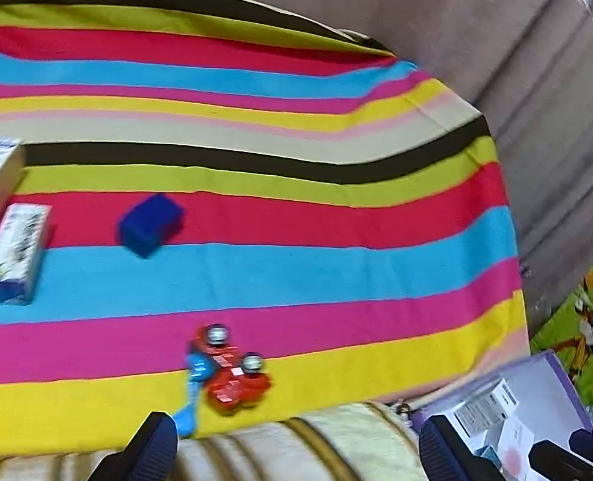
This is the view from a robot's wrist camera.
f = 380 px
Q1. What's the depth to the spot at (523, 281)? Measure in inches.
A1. About 39.2 inches

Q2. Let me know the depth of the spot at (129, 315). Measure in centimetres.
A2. About 22.5 centimetres

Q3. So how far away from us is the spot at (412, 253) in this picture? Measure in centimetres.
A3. About 40.0 centimetres

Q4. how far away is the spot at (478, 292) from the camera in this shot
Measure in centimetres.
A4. About 36.5 centimetres

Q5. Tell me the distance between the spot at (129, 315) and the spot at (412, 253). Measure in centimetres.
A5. About 29.6 centimetres

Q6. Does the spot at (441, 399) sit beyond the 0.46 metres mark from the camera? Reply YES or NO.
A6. NO

